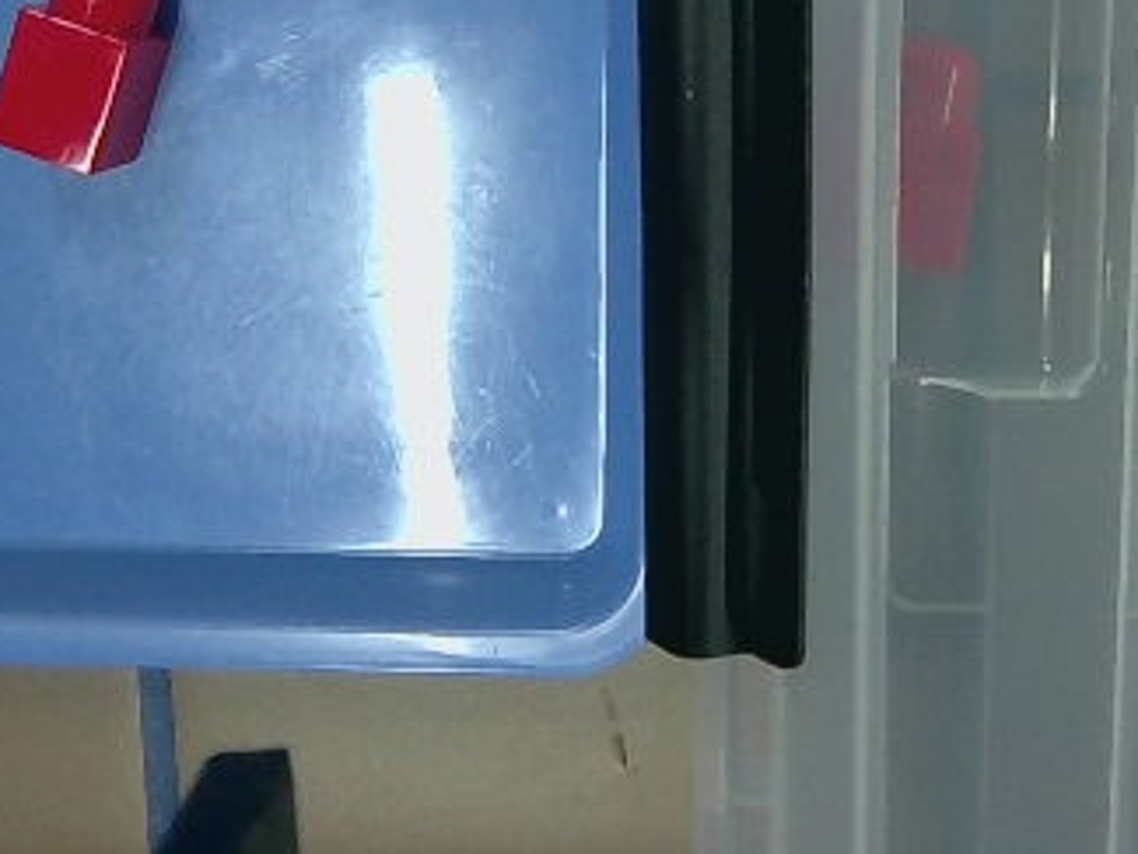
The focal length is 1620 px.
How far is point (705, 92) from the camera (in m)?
0.264
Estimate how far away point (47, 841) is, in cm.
48.7
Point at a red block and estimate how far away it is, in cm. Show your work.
Pixel: (82, 64)
Opposite edges: (11, 35), (159, 77)
Size in pixels = √((159 - 11)² + (77 - 35)²) = 154 px
Actual size ≈ 3.9 cm
Distance = focal length · actual size / size in pixels = 1620 · 3.9 / 154 = 41.0 cm
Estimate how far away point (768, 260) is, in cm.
26.8
